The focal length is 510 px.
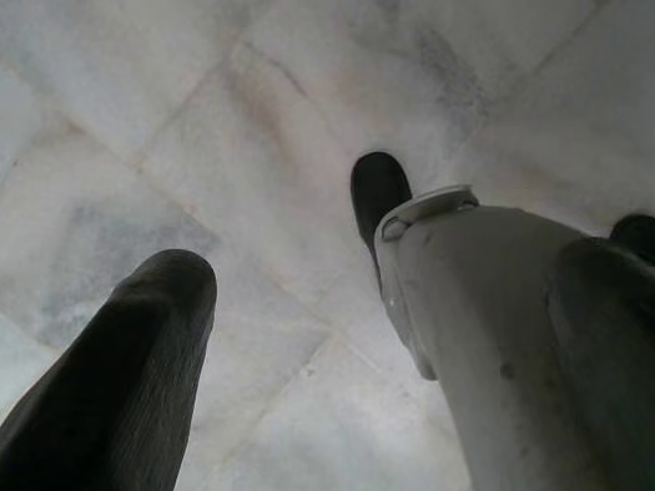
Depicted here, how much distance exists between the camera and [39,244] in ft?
1.932

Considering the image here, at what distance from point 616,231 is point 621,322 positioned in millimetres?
550

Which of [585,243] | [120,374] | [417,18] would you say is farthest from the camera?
[417,18]

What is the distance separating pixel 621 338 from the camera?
7.4 cm

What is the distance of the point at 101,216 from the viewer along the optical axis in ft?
1.901

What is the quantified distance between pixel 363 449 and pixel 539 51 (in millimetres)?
491

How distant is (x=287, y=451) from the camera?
612 mm

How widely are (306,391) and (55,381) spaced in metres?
0.559

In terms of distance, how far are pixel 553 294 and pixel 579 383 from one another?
1.7 centimetres

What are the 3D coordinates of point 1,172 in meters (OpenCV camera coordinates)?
(-0.363, -0.082, 0.577)

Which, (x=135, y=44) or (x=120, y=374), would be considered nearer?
(x=120, y=374)

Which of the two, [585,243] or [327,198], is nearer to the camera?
[585,243]

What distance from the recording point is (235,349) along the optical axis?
23.36 inches

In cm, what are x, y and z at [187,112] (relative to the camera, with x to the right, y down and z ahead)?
(-15.1, -14.4, 55.6)

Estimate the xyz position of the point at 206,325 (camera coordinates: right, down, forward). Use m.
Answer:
(-0.023, 0.015, 0.096)

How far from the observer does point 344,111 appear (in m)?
0.548

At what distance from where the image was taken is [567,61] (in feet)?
1.729

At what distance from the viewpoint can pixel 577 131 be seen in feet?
1.758

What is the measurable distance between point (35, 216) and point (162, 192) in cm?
15.0

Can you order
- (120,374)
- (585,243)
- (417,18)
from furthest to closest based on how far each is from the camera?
(417,18)
(585,243)
(120,374)

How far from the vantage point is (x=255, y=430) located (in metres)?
0.609

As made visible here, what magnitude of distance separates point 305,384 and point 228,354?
0.313 feet
